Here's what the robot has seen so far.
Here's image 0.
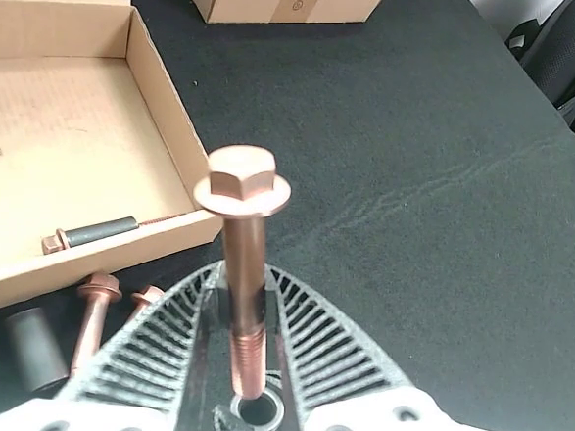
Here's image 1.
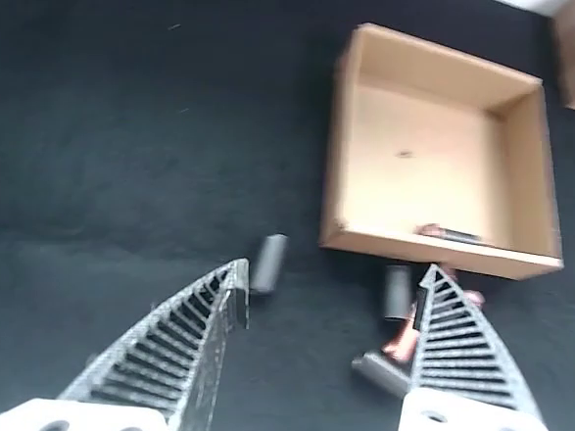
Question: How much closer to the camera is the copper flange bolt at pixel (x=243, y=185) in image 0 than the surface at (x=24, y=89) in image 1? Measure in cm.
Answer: 17.8 centimetres.

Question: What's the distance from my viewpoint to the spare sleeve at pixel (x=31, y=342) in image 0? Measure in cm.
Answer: Roughly 19.2 centimetres.

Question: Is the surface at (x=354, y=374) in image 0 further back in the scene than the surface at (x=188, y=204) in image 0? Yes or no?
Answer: No.

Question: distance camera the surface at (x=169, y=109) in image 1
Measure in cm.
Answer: Roughly 29.8 centimetres.

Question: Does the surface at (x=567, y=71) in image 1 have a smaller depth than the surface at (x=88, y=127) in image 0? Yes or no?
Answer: No.

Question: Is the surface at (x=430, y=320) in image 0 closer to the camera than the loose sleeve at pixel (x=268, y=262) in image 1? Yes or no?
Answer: No.

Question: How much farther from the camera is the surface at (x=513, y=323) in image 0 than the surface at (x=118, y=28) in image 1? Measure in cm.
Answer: 4.6 centimetres.

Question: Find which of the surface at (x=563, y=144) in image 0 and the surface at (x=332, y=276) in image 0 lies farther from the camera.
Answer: The surface at (x=563, y=144) in image 0.

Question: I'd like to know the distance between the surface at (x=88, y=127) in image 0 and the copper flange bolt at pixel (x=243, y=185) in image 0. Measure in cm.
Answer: Roughly 20.9 centimetres.

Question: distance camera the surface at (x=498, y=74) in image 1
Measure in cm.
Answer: Roughly 33.4 centimetres.

